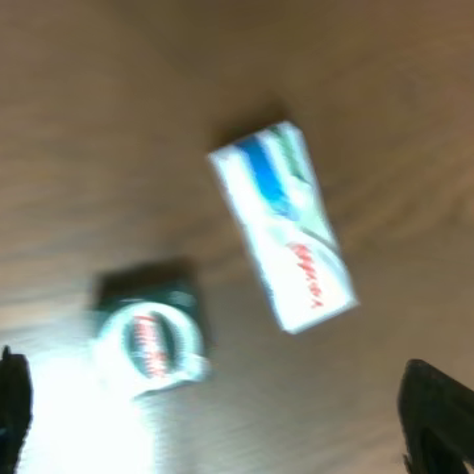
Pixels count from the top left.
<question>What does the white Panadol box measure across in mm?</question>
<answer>49</answer>
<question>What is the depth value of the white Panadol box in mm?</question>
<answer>247</answer>
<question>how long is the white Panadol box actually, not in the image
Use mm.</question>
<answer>120</answer>
